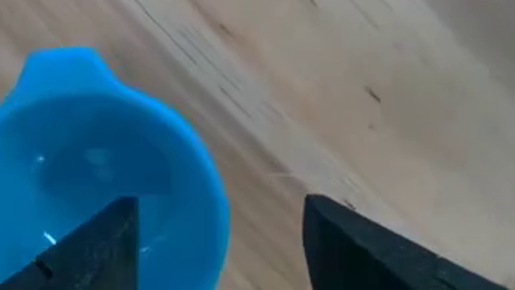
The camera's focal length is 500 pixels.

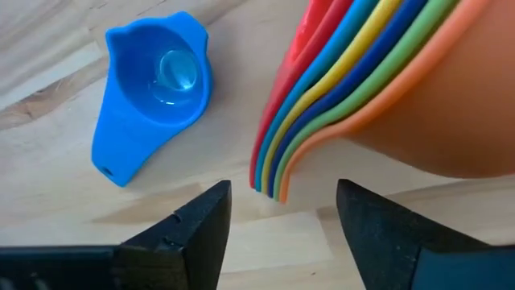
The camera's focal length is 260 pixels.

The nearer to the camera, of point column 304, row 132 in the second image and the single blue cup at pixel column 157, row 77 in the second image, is point column 304, row 132 in the second image.
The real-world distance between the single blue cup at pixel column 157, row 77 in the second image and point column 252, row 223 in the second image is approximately 11.3cm.
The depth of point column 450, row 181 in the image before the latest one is 15.6cm.
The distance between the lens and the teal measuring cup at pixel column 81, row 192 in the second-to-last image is 14.0cm.
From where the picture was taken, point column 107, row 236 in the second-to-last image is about 8.1cm away.
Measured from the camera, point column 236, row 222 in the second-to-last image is 15.2cm away.
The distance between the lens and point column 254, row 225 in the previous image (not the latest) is 15.3cm.
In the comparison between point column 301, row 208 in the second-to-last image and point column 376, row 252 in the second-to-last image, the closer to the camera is point column 376, row 252 in the second-to-last image.
